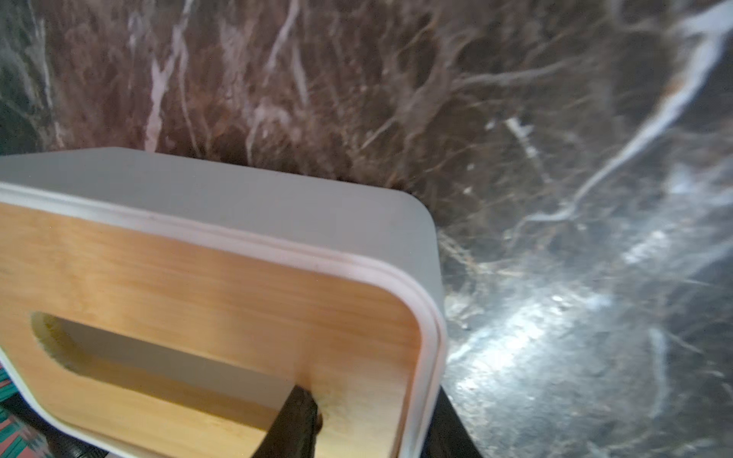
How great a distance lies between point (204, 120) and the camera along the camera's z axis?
12.7cm

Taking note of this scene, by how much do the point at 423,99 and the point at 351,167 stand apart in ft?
0.12

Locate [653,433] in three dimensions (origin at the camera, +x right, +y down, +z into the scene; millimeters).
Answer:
(121, 77, 107)

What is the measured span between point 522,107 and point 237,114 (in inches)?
4.62

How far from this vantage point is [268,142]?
120mm

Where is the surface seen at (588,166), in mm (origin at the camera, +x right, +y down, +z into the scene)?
(74, -21, 84)

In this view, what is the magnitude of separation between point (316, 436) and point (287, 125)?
0.372ft

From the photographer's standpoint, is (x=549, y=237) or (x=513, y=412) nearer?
(x=549, y=237)

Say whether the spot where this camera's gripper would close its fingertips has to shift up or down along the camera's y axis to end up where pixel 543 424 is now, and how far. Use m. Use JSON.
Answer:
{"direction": "down", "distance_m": 0.034}

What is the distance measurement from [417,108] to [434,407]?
91 millimetres

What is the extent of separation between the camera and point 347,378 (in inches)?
2.92

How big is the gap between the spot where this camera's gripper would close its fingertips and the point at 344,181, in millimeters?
76

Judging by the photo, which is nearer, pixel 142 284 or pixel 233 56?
pixel 142 284

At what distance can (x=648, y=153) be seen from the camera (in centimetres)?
7.8

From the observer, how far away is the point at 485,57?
0.08 meters

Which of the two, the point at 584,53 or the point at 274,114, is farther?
the point at 274,114

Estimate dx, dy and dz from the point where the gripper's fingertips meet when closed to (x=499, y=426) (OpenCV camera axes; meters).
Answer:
(0.070, 0.041, 0.036)

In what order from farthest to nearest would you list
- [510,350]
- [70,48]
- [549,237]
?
[70,48] > [510,350] > [549,237]

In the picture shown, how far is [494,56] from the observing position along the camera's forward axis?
3.25 inches

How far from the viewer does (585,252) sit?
9.3 centimetres

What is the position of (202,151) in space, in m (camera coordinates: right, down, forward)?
(-0.084, -0.041, 0.135)

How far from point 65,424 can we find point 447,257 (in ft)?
0.60

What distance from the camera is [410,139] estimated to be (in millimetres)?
99

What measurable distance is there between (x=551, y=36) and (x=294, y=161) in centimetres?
10.0

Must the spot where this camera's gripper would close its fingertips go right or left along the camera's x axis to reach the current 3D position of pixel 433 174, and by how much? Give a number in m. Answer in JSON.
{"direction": "right", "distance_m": 0.027}

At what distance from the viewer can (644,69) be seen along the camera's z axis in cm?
7.3

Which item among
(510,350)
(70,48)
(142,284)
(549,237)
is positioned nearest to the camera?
(142,284)
